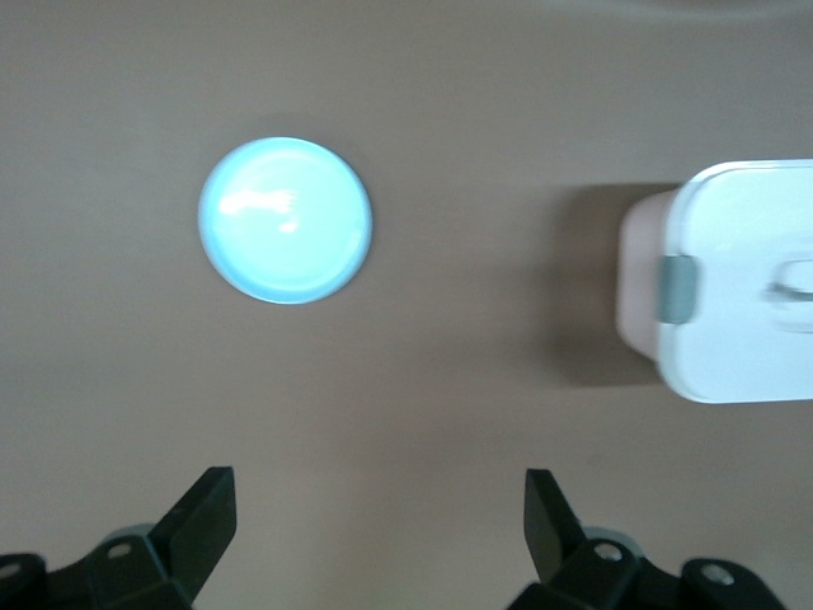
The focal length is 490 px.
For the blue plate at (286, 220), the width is 19.7 centimetres.
